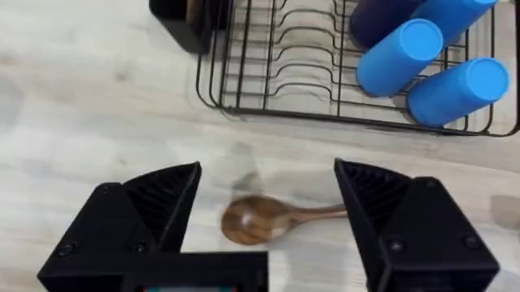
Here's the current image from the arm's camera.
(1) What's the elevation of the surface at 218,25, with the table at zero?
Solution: Its height is 0.033 metres.
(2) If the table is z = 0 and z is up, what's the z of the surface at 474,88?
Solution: It's 0.127 metres up.
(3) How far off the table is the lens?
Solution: The camera is at 0.439 metres.
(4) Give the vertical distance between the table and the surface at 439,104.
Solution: It's 0.080 metres up.
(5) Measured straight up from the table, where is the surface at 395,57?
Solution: Its height is 0.112 metres.
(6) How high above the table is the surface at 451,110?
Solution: Its height is 0.086 metres.
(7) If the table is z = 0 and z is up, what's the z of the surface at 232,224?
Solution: Its height is 0.018 metres.
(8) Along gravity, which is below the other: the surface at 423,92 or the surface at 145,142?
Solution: It's the surface at 145,142.
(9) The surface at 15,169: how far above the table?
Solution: It's 0.000 metres up.
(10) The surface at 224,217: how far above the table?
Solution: Its height is 0.022 metres.
